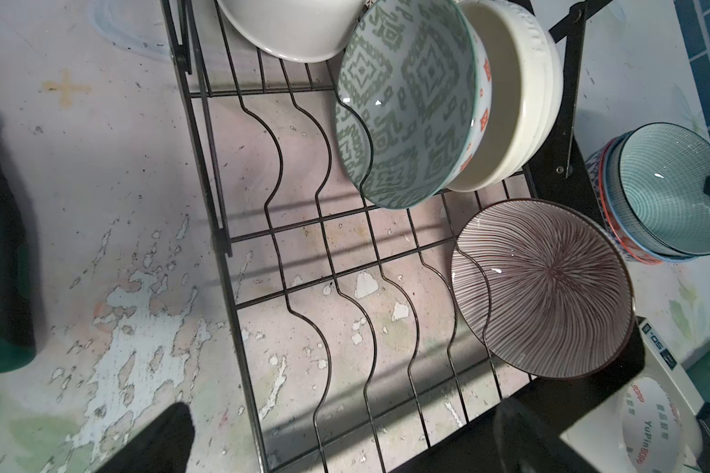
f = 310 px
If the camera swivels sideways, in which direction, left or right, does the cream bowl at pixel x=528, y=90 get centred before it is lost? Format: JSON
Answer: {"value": "right"}
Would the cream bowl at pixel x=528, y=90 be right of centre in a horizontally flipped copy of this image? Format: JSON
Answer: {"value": "no"}
